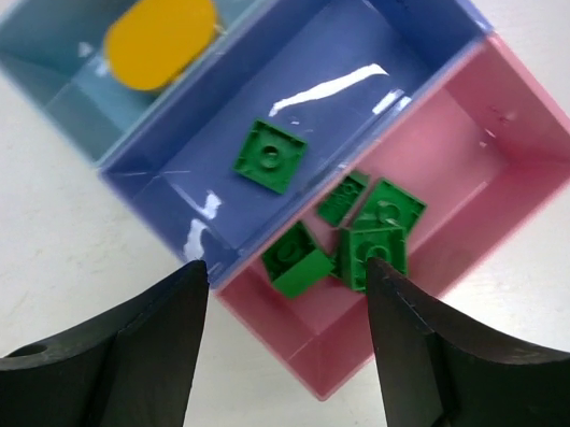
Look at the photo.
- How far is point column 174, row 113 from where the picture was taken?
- Approximately 197mm
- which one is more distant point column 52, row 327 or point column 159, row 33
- Point column 52, row 327
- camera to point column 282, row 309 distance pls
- Approximately 249mm
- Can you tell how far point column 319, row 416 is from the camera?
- Approximately 278mm
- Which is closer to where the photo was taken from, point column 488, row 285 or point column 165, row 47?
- Point column 165, row 47
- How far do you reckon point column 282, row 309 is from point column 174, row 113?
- Approximately 124mm
